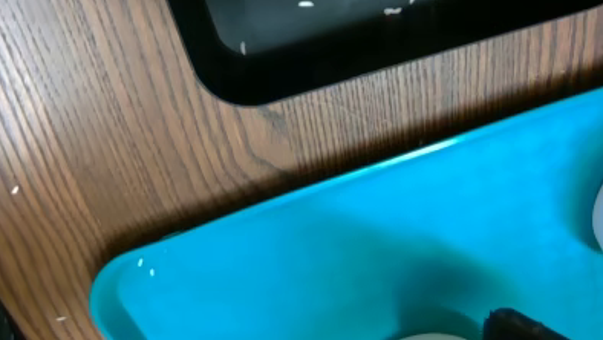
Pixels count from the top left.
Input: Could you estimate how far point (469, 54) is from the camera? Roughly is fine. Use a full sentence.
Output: The distance between the lens and point (469, 54) is 259 mm.
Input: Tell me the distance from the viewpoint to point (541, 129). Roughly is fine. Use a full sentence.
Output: The camera sees point (541, 129) at a depth of 285 mm.
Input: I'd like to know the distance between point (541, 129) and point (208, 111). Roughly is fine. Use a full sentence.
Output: Point (541, 129) and point (208, 111) are 181 mm apart.
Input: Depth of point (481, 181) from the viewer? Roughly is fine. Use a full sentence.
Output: The depth of point (481, 181) is 298 mm.
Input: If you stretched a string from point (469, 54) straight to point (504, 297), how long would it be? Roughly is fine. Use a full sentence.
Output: Going straight from point (469, 54) to point (504, 297) covers 176 mm.
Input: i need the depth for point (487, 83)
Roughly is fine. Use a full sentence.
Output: Point (487, 83) is at a depth of 269 mm.
